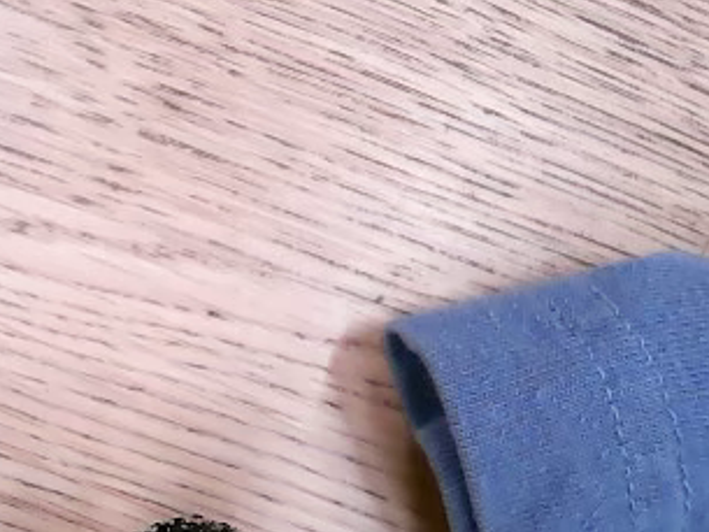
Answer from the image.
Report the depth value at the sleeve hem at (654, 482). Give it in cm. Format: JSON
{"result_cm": 10.7}
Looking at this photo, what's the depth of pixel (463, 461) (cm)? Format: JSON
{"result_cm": 10.0}
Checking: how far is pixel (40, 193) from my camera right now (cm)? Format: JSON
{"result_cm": 10.4}
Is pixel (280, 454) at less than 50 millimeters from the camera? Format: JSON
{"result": false}
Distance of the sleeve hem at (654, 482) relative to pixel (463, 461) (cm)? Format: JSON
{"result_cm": 2.5}
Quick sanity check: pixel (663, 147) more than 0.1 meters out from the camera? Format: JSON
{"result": true}
